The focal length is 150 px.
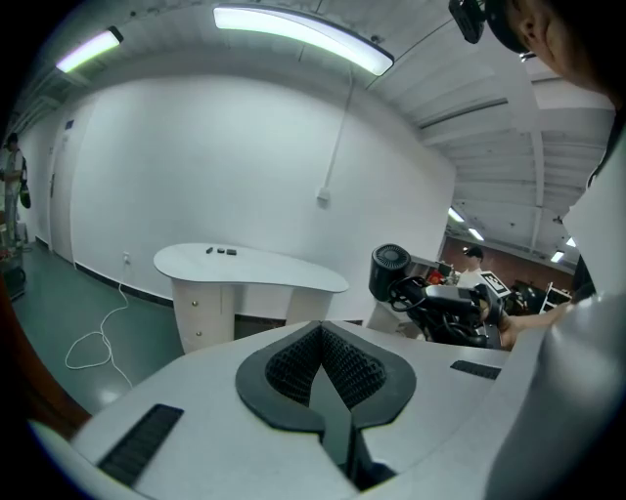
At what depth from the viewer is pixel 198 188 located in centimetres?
93.9

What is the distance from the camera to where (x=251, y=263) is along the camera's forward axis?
900 millimetres

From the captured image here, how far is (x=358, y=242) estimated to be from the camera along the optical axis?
4.750 ft

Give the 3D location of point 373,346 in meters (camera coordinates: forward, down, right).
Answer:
(0.071, 0.054, 0.033)

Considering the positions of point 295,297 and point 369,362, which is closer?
point 369,362

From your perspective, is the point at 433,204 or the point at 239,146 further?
the point at 433,204

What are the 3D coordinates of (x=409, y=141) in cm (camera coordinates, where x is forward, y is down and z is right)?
(129.4, -125.4, 108.3)

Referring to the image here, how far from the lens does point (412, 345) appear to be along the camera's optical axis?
0.222ft

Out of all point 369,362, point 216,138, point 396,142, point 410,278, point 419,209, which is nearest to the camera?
point 369,362

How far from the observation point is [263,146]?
0.994 metres

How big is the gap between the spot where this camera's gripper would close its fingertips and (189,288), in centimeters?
76.9

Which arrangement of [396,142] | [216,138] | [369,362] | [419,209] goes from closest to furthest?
[369,362] → [216,138] → [396,142] → [419,209]

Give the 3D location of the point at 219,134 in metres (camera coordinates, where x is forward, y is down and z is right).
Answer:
(0.865, -0.915, -0.750)

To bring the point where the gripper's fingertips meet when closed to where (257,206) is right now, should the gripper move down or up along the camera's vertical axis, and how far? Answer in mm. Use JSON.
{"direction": "up", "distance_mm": 402}

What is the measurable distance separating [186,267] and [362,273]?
59.95 inches

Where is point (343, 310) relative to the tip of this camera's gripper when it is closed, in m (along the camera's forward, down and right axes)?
(1.537, 0.656, 0.332)

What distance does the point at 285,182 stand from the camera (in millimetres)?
1117

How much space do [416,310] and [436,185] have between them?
7.287 feet

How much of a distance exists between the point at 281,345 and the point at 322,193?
4.040 feet

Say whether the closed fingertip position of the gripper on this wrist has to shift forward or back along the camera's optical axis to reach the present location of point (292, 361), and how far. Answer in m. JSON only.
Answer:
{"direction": "back", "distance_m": 0.036}

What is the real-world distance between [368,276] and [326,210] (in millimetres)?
888

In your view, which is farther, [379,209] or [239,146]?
[379,209]

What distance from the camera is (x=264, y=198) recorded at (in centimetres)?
111.1

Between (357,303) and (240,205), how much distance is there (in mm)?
1599

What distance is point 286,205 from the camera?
117.1 cm

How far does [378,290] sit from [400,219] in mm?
1555

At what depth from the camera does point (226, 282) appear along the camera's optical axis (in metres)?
0.621
